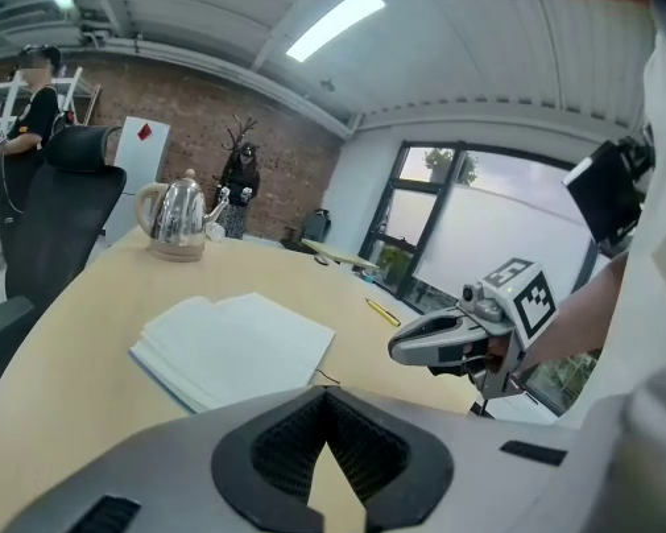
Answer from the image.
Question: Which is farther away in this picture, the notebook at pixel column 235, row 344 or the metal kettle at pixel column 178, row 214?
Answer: The metal kettle

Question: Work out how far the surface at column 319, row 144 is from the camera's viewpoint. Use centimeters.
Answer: About 329.4 cm

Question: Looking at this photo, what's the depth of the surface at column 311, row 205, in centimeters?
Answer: About 354.3 cm

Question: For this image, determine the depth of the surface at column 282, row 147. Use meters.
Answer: About 2.971 m

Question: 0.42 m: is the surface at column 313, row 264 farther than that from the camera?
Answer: Yes

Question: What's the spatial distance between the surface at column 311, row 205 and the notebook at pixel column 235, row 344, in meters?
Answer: About 3.512 m

